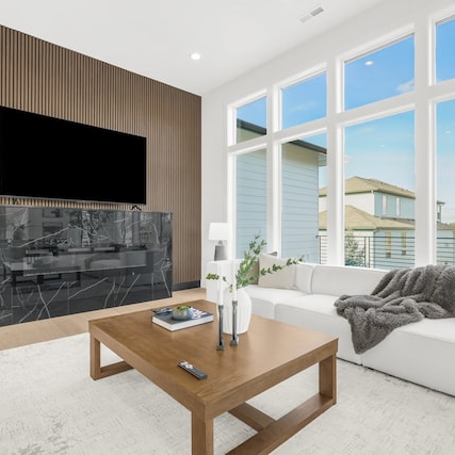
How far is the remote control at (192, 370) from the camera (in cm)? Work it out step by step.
Edge pixels: (179, 361), (205, 379)
Real span parallel to the image plane ≈ 14.4 cm
Span in the image = √((205 − 179)² + (379 − 361)²) = 32 px
Focal length ≈ 330 px
Distance from the camera = focal length × real span ÷ span in the image = 330 × 14.4 ÷ 32 = 148.5 cm
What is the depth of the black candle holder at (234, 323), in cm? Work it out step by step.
Edge pixels: (235, 300), (234, 346)
Real span parallel to the image plane ≈ 25.9 cm
Span in the image = √((235 − 234)² + (346 − 300)²) = 46 px
Distance from the camera = focal length × real span ÷ span in the image = 330 × 25.9 ÷ 46 = 185.8 cm
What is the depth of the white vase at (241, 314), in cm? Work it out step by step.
Edge pixels: (239, 288), (239, 334)
Real span parallel to the image plane ≈ 27.3 cm
Span in the image = 334 − 288 = 46 px
Distance from the camera = focal length × real span ÷ span in the image = 330 × 27.3 ÷ 46 = 195.8 cm
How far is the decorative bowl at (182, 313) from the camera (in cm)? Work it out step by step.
Edge pixels: (171, 313), (193, 313)
Real span parallel to the image plane ≈ 14.6 cm
Span in the image = 193 − 171 = 22 px
Distance from the camera = focal length × real span ÷ span in the image = 330 × 14.6 ÷ 22 = 219.0 cm
